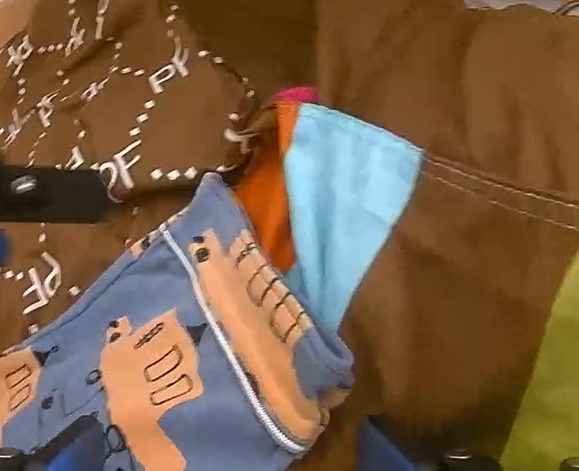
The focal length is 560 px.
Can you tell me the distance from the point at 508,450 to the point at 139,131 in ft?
0.77

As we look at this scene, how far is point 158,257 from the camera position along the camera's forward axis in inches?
9.69

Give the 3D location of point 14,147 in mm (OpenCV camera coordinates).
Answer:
(-216, -74, 412)

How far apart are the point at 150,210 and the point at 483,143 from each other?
175 millimetres

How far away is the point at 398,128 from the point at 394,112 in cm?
1.2

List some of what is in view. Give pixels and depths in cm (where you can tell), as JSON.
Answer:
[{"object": "blue printed pants", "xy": [146, 376], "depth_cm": 20.7}, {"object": "brown patchwork quilt", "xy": [564, 133], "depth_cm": 12.9}, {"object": "brown patterned cloth", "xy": [87, 88]}]

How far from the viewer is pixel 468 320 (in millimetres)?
132

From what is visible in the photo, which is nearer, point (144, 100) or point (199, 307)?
point (199, 307)

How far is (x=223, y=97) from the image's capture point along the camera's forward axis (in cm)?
26.9

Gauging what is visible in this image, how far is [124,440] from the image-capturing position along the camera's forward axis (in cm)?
19.0

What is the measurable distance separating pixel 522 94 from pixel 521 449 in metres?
0.10

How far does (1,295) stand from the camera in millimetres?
307

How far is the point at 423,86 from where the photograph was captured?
197mm

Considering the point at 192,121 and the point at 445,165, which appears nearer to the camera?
the point at 445,165

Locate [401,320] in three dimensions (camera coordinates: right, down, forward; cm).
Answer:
(3.1, 2.3, 15.4)

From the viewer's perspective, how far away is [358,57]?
9.48 inches

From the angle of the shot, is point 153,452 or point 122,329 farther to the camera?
point 122,329

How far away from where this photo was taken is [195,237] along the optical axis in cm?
23.5
